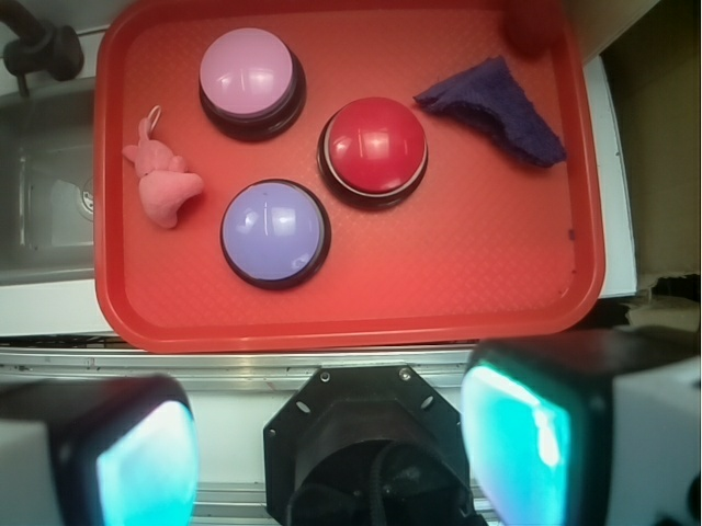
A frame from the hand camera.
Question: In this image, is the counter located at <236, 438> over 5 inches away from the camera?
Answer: yes

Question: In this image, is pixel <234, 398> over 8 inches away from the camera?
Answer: yes

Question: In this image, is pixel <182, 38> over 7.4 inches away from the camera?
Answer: yes

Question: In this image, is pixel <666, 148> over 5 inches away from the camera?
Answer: yes

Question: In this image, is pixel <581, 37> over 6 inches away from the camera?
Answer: yes

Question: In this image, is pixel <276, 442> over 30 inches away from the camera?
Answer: no

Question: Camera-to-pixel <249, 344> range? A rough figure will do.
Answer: 11 inches

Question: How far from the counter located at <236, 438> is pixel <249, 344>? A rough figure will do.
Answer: 3 inches

